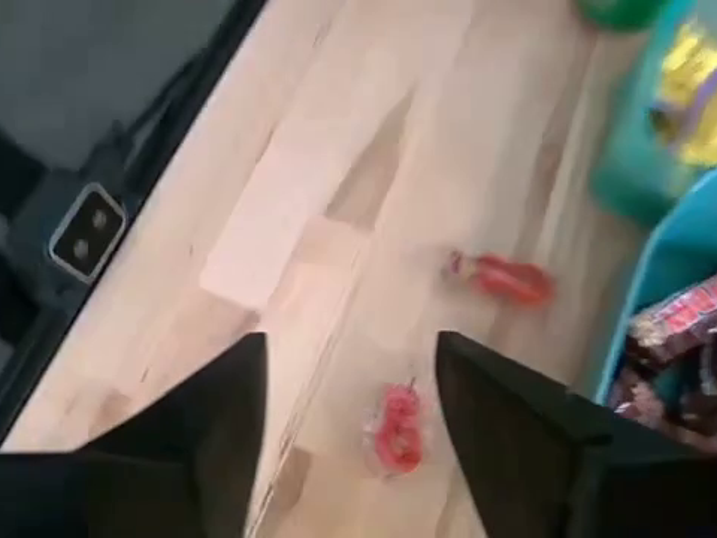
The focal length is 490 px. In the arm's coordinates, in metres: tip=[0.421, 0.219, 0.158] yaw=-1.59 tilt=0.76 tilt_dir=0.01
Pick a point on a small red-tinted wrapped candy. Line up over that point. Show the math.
Small red-tinted wrapped candy: at (396, 426)
Where the gripper would land: (339, 421)
Gap right in the picture ≈ 0.030 m
Gap up in the picture ≈ -0.002 m
Picture right, in the arm's axes = (cos(yaw), sin(yaw)) = (cos(-1.59), sin(-1.59)) = (-0.019, -1.000)
Picture up, in the arm's axes = (-sin(yaw), cos(yaw)) = (1.000, -0.019)
Move = gap right * picture right + gap up * picture up = 0.030 * (-0.019, -1.000) + (-0.002) * (1.000, -0.019) = (-0.003, -0.030) m
Goal = tip + move = (0.421, 0.219) + (-0.003, -0.030) = (0.418, 0.189) m
Distance to move = sqrt((-0.003)^2 + (-0.030)^2) = 0.030 m
Already lined up (within 0.02 m)? 0.030 >= 0.02, so no
